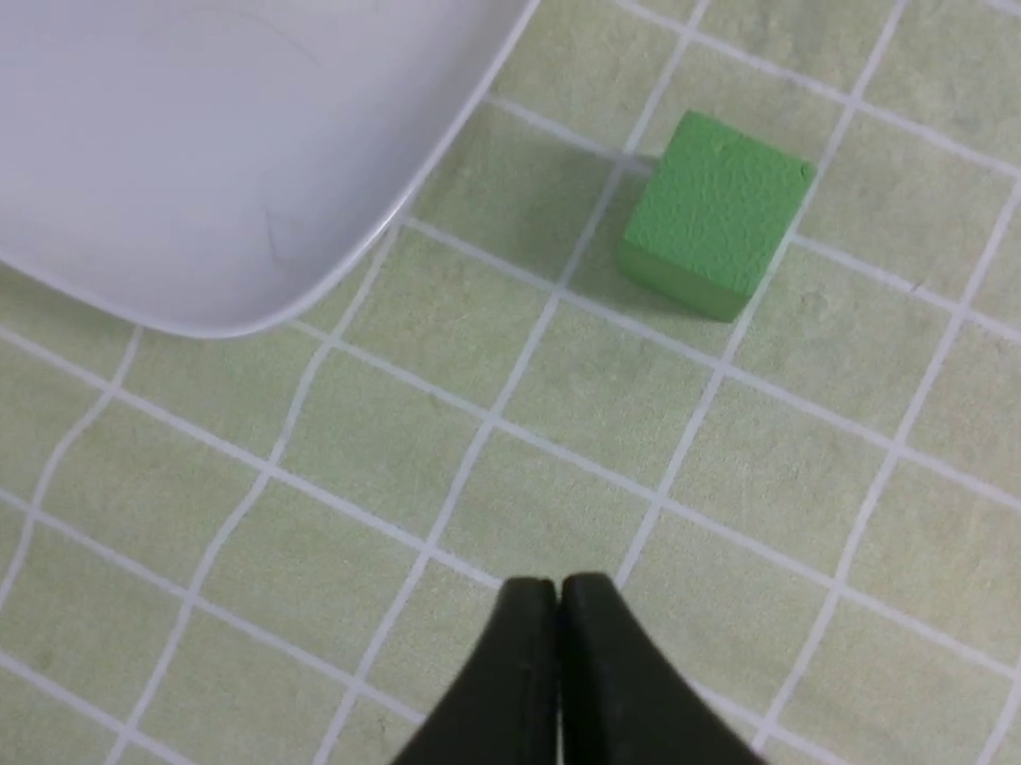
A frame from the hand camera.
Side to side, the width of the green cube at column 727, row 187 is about 3.4 cm.
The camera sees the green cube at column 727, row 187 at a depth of 22.9 cm.
